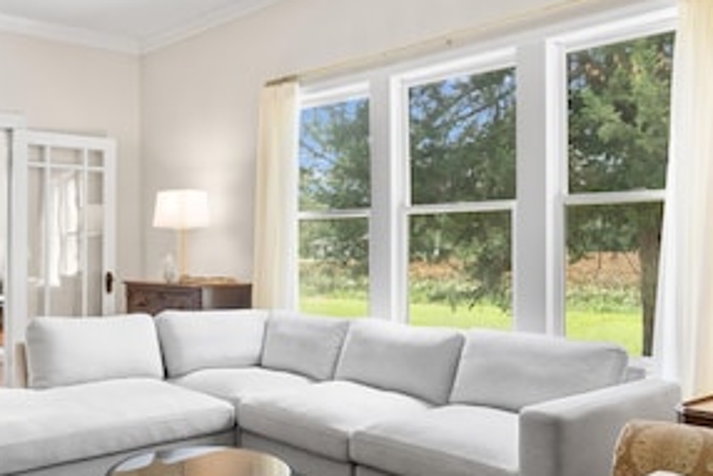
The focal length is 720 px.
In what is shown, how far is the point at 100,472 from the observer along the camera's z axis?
306 centimetres

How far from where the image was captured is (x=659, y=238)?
349cm

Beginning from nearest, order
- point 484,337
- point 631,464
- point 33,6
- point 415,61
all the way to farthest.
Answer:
point 631,464 → point 484,337 → point 415,61 → point 33,6

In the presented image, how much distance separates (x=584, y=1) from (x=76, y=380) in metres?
3.15

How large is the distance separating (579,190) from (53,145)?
4.11 m

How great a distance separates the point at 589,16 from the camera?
11.7 ft

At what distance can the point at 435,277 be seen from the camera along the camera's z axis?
14.3 ft

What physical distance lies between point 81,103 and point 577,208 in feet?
13.7

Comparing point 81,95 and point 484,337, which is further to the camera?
point 81,95

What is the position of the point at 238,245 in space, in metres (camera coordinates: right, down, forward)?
(-0.92, 0.06, 5.45)

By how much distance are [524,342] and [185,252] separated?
10.7 ft

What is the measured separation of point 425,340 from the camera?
12.1 feet

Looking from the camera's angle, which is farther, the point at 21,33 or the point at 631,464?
the point at 21,33

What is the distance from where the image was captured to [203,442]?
3.41m

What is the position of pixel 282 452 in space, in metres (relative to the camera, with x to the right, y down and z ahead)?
(-0.36, 1.01, 3.38)

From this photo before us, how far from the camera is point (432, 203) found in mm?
4388

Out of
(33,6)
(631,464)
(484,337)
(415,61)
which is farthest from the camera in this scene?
(33,6)

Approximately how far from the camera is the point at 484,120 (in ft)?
13.6

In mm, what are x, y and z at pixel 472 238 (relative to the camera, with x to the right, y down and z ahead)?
(623, 0, 4185)

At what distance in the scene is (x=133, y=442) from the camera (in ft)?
10.2

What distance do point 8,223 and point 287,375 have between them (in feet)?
9.48

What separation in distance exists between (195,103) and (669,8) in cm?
358
